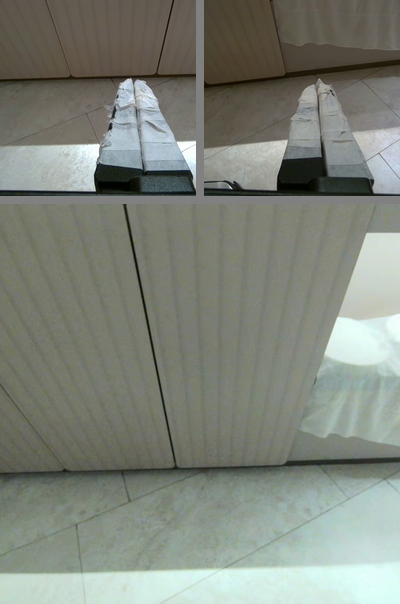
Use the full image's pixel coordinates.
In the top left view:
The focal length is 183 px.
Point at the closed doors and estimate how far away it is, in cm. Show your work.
Pixel: (109, 33)
Opposite edges: (58, 35), (163, 35)
Size in pixels = 163 − 58 = 105 px
Real size ≈ 41.9 cm
Depth = focal length × real size / size in pixels = 183 × 41.9 / 105 = 73.0 cm
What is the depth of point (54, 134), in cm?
80.2
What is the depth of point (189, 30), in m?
0.710
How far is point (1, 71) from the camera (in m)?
0.873
